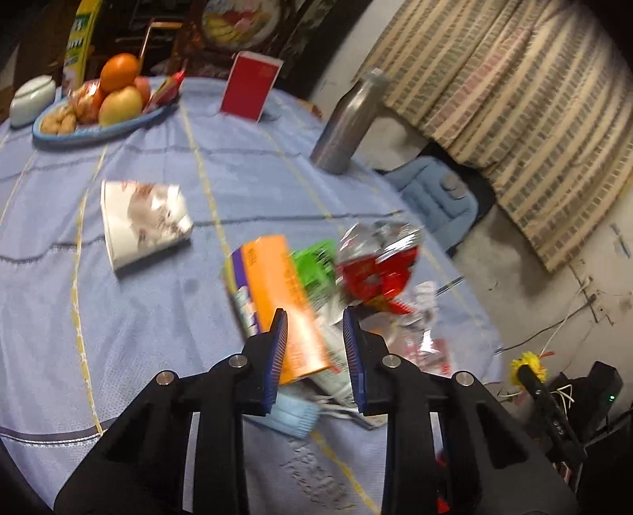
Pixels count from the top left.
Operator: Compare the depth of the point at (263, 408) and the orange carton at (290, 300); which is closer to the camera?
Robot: the point at (263, 408)
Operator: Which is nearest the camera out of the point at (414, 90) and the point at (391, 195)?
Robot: the point at (391, 195)
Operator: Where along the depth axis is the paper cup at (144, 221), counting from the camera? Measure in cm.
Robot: approximately 17.0 centimetres
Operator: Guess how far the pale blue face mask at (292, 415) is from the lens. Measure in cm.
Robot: approximately 13.7 centimetres
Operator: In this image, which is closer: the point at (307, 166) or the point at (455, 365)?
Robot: the point at (455, 365)
